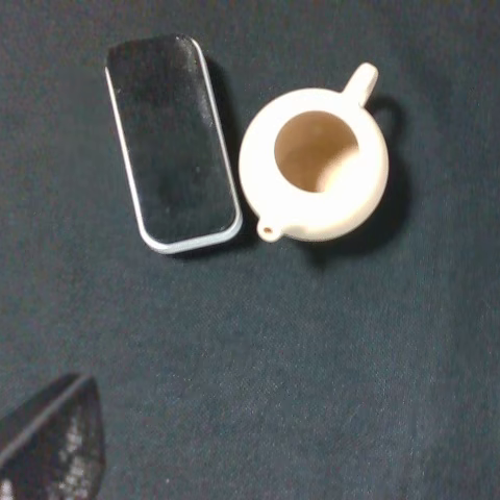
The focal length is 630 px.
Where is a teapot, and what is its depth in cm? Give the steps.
Position in the image: (314, 167)
Edges: (304, 89), (322, 240)
Size in pixels = √((322 - 304)² + (240 - 89)²) = 152 px
Physical size ≈ 8.7 cm
Depth = focal length × physical size / size in pixels = 630 × 8.7 / 152 = 36.1 cm
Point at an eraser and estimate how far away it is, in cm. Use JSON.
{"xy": [172, 140], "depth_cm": 37.3}
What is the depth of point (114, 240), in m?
0.390
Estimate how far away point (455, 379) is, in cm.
39.0
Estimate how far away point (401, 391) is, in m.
0.387
